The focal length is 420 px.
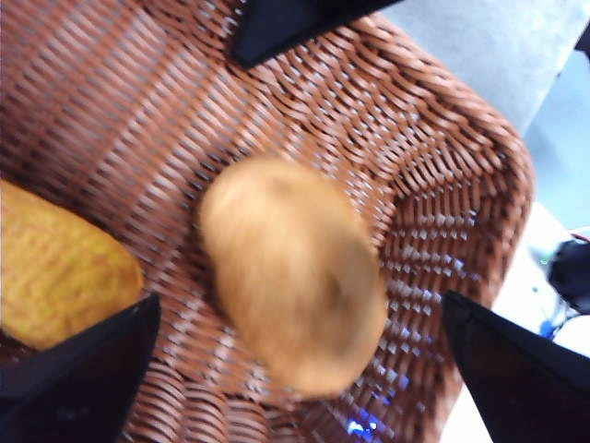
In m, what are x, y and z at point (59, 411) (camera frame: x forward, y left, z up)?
(0.068, 0.040, -0.031)

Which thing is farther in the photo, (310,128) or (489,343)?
(310,128)

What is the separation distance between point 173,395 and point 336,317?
8.5 centimetres

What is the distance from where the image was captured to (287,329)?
0.187 meters

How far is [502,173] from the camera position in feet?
0.751

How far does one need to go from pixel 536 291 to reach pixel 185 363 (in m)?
0.330

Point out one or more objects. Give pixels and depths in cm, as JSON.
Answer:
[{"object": "potato", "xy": [294, 273], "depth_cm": 18.9}, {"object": "corn cob", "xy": [60, 268], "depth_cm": 16.4}]

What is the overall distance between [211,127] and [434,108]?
0.118 m

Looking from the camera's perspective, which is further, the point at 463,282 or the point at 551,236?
the point at 551,236

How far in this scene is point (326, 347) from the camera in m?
0.189

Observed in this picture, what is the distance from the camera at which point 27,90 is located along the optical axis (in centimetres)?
18.2

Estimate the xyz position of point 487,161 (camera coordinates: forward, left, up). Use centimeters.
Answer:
(23.4, -10.3, 3.4)

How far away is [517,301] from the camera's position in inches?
14.88

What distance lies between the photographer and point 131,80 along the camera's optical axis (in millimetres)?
200

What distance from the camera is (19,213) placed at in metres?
0.166

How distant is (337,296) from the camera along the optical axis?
0.634ft

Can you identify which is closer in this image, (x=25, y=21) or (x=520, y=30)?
(x=25, y=21)

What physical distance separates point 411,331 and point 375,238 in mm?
59
